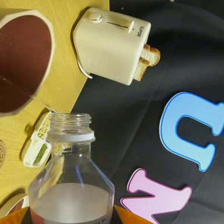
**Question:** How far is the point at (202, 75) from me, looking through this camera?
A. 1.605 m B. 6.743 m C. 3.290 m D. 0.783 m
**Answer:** D

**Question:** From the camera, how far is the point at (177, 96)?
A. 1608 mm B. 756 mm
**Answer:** B

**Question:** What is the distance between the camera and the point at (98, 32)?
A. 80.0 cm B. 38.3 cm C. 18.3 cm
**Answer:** B

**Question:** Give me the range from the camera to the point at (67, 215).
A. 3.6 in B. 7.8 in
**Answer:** A

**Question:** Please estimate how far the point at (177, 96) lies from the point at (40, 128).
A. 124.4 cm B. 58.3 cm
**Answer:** B

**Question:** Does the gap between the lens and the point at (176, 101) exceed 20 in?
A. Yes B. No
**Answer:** A

